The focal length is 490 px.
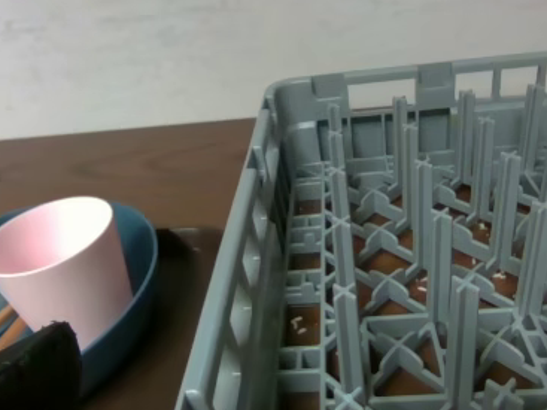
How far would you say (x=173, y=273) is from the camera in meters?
0.392

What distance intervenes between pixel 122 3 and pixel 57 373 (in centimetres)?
56.5

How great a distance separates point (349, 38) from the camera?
554mm

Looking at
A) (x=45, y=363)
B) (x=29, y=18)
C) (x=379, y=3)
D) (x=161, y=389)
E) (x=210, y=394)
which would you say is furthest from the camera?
(x=29, y=18)

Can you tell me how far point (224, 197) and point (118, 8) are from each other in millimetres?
279

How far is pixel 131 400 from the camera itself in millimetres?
298

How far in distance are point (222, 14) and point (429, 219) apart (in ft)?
1.224

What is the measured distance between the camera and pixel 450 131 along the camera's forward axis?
433 millimetres

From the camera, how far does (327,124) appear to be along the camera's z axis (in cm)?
44.4

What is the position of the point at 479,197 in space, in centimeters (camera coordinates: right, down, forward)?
(16.4, -0.6, 37.4)

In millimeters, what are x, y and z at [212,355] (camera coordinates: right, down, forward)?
(-23, 57, 188)

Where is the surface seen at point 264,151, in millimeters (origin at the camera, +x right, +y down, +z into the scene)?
(-6, -38, 339)

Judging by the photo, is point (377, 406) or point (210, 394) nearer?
point (210, 394)

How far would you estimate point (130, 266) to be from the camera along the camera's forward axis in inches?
14.35

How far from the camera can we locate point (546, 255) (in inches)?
10.27

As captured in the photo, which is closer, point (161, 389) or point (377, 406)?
point (377, 406)

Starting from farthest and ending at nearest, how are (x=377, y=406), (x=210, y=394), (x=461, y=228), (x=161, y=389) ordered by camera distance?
(x=461, y=228) → (x=161, y=389) → (x=377, y=406) → (x=210, y=394)

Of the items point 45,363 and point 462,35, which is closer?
point 45,363

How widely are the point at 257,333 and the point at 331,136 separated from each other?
204 mm

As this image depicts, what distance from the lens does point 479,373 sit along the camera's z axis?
251mm

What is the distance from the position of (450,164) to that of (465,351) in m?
0.247

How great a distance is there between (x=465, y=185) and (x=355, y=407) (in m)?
0.287

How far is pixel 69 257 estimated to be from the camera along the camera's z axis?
269mm
